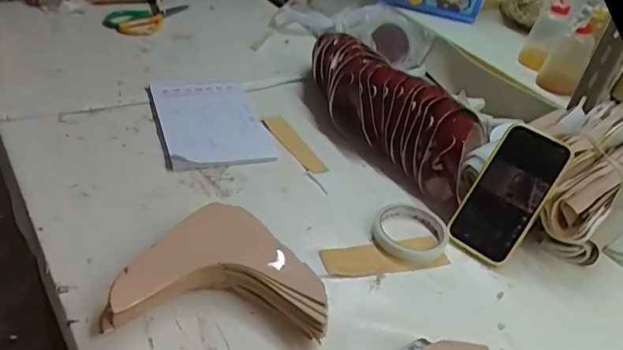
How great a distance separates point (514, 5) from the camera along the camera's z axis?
100.2cm

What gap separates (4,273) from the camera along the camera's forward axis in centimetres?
143.2

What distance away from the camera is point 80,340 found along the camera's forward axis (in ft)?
1.604

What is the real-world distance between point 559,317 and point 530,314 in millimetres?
34

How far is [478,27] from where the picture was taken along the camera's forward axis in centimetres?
103.4

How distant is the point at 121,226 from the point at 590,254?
1.883 feet

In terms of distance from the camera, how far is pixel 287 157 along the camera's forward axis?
2.440 feet

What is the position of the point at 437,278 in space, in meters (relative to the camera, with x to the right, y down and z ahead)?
(0.144, 0.119, 0.602)

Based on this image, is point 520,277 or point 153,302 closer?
point 153,302

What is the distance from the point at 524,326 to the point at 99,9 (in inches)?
40.18

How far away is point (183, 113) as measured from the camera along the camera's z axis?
846 millimetres

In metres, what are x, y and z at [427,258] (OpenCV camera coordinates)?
(0.136, 0.099, 0.621)

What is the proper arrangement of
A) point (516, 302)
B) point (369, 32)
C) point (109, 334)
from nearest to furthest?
point (109, 334) < point (516, 302) < point (369, 32)

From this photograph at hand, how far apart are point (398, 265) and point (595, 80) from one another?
38.7 centimetres

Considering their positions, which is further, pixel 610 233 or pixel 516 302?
pixel 610 233

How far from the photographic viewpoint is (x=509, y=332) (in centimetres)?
55.3

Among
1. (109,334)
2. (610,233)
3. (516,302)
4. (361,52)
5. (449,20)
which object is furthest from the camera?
(449,20)

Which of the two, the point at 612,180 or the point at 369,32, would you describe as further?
the point at 369,32

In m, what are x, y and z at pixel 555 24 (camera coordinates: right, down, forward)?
(0.398, -0.245, 0.858)

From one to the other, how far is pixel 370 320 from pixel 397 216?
0.157 metres

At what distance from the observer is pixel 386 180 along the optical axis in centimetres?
72.8

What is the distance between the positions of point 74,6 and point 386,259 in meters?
0.938

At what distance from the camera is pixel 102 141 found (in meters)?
0.746
